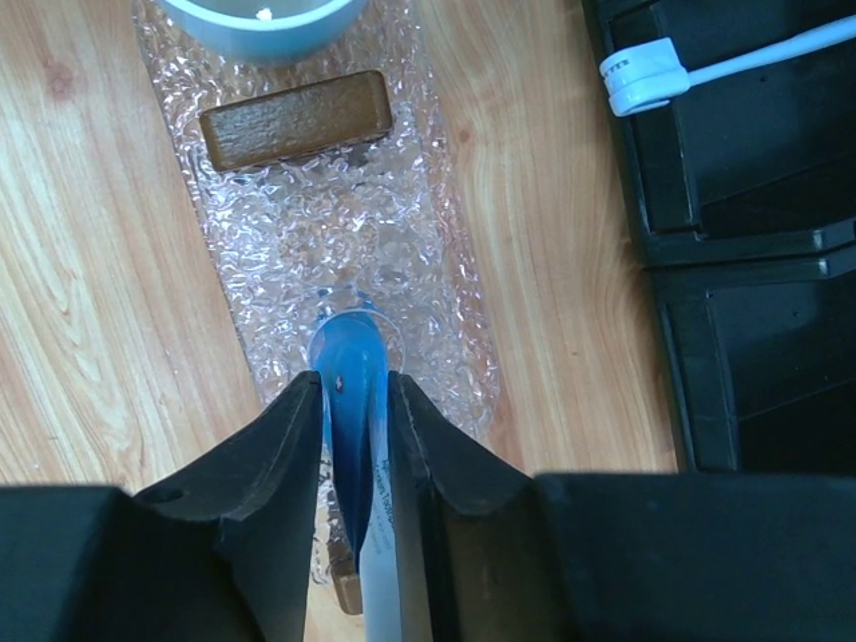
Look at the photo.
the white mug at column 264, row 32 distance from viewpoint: 15.0 cm
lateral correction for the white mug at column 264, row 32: Left
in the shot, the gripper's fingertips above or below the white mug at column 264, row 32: Below
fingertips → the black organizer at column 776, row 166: 26.6 cm
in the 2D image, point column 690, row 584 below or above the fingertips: Below
